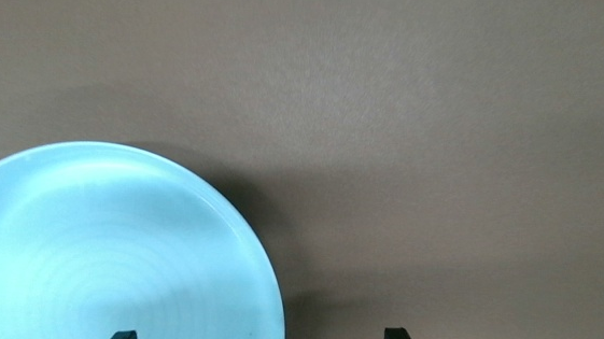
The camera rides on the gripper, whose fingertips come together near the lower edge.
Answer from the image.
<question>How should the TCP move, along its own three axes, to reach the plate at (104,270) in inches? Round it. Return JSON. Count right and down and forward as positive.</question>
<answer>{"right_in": -3, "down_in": 0, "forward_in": 2}</answer>
